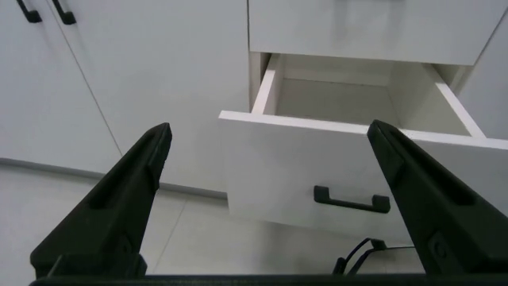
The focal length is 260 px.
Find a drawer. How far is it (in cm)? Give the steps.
Pixel: (424, 31)
Opposite edges: (250, 32), (492, 32)
Size in pixels = 492 − 250 = 242 px
True size ≈ 37.2 cm
Distance = focal length × true size ÷ size in pixels = 260 × 37.2 ÷ 242 = 40.0 cm
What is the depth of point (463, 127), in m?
0.375
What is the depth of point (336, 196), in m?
0.370
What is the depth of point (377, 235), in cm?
41.2
